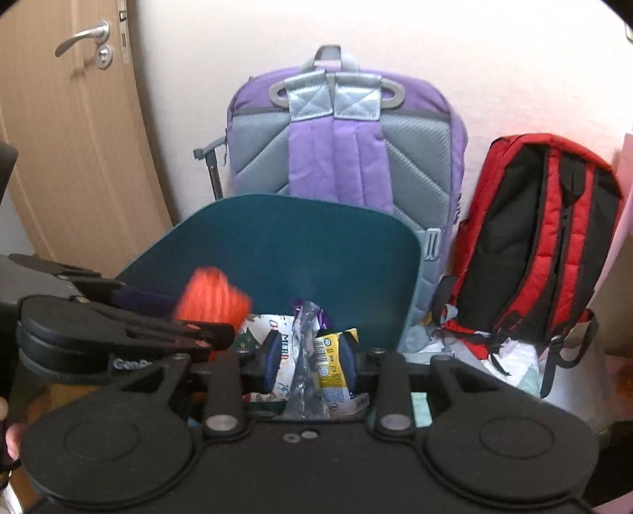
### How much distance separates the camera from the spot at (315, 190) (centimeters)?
33.2

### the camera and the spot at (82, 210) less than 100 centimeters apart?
Yep

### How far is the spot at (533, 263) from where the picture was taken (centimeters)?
35.0

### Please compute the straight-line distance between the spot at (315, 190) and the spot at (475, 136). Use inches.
11.4

